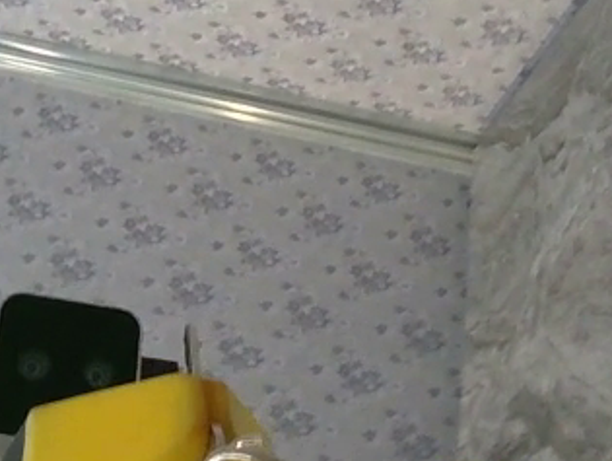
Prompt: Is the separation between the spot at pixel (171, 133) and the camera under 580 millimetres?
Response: no

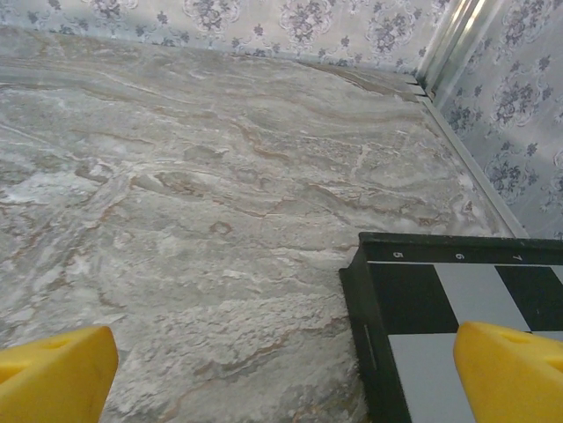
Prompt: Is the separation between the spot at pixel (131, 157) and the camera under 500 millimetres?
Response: yes

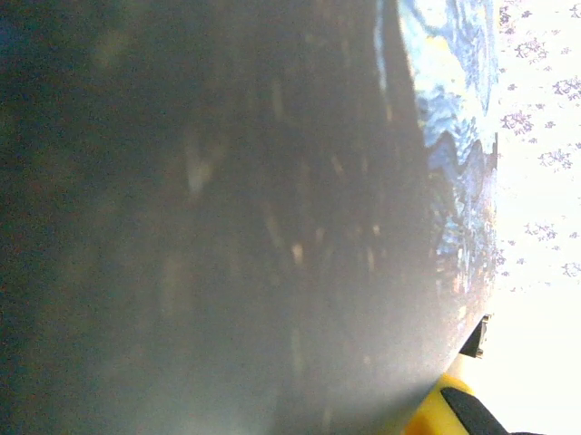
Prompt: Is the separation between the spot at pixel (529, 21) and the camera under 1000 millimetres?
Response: yes

